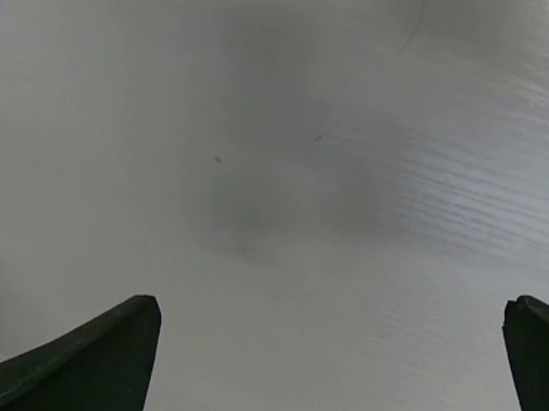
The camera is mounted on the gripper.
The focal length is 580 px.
- Find out if pixel [114, 167] is farther than 0.19 m from the camera
- yes
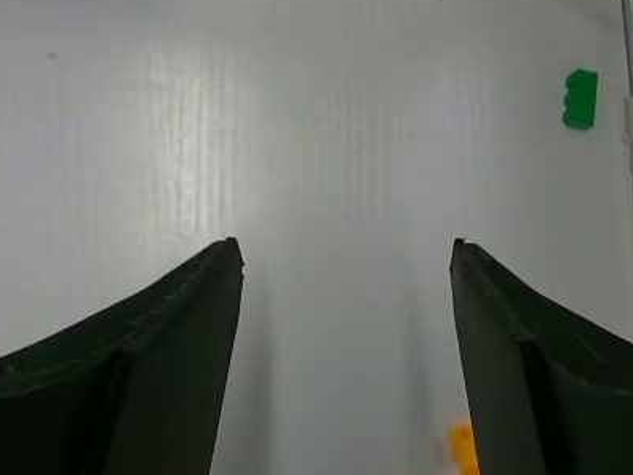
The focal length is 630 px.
- Find out if pixel [350, 440] is farther than 0.3 m from the camera
- no
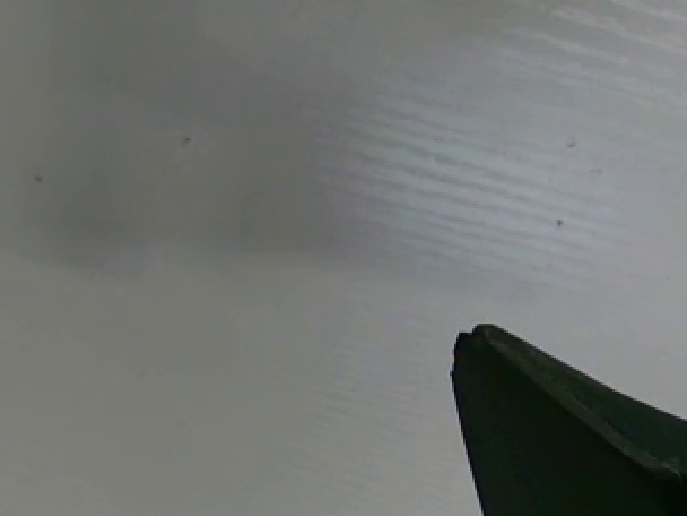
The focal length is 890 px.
- Find out if pixel [658, 166] is farther than 0.3 m from the camera
- no
